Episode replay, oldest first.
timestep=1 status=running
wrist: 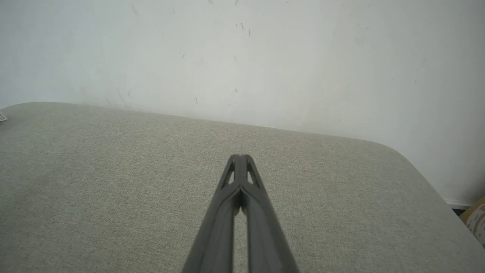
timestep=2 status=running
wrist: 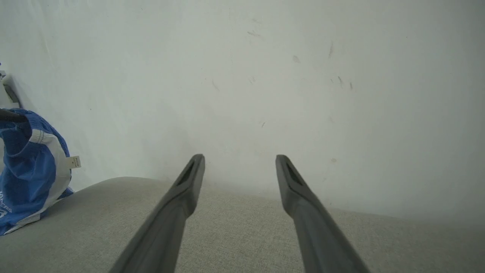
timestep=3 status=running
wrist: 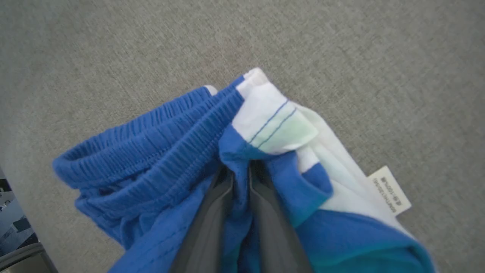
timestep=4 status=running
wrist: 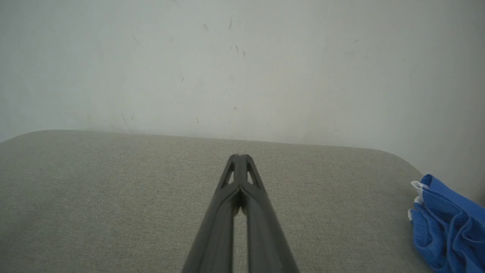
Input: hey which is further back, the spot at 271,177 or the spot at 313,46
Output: the spot at 313,46
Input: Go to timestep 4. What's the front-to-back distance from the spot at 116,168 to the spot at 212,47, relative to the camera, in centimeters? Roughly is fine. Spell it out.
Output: thirteen centimetres
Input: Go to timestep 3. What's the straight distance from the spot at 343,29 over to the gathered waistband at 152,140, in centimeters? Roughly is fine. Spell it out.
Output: thirteen centimetres
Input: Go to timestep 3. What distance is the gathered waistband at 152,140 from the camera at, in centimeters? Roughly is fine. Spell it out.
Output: nine centimetres
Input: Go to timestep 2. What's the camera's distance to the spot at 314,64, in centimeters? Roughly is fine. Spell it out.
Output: thirty-four centimetres
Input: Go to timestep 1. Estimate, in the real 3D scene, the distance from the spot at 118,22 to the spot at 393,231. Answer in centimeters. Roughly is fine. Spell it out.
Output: seventy-one centimetres
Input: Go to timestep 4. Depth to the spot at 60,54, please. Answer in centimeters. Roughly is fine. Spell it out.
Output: fifty-four centimetres
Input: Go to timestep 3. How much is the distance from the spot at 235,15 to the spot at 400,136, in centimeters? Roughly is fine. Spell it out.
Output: twelve centimetres
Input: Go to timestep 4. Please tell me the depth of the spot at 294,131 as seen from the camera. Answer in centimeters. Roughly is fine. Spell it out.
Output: fifty-seven centimetres
